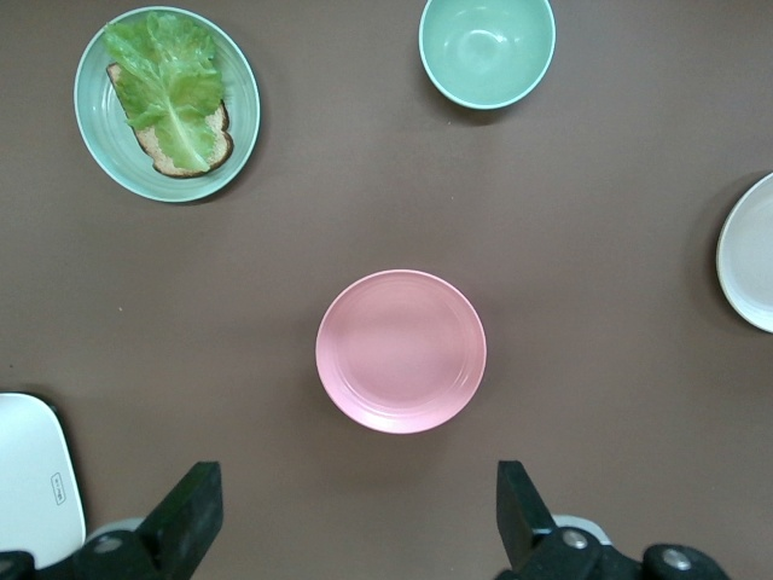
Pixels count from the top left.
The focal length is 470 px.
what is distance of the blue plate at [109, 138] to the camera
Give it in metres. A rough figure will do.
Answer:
Somewhere near 0.52 metres.
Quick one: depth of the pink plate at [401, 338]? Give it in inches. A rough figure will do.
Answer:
Estimated at 22 inches.
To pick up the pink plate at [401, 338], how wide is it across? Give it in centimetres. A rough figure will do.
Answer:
Best guess: 20 centimetres.
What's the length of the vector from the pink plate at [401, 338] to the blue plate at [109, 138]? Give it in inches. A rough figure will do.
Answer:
I'd say 16 inches.
